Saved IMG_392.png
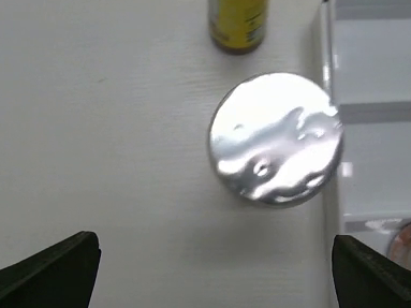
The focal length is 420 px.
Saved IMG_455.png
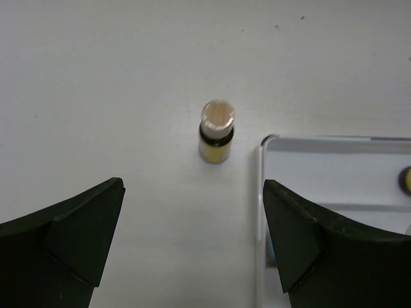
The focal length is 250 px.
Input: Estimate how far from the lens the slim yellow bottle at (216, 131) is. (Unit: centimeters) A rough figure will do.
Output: 22 centimeters
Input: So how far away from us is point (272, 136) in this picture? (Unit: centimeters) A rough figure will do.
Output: 32 centimeters
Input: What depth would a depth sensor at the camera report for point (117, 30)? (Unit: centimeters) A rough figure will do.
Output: 40 centimeters
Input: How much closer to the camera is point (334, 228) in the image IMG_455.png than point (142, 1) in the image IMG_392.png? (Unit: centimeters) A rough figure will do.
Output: 27 centimeters
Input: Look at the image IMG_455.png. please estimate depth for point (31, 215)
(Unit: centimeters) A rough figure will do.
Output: 9 centimeters
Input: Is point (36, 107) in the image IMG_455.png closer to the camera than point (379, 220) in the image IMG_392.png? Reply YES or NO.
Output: NO
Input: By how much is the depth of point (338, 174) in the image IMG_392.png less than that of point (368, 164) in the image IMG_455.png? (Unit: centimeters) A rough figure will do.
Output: 7 centimeters
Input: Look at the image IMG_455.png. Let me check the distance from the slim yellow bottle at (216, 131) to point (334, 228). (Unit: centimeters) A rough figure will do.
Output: 15 centimeters
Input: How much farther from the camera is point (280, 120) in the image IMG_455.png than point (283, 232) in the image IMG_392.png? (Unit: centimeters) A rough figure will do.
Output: 5 centimeters
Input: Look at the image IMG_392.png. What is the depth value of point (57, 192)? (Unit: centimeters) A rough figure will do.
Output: 33 centimeters
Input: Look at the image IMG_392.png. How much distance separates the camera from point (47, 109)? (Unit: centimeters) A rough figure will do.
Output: 34 centimeters
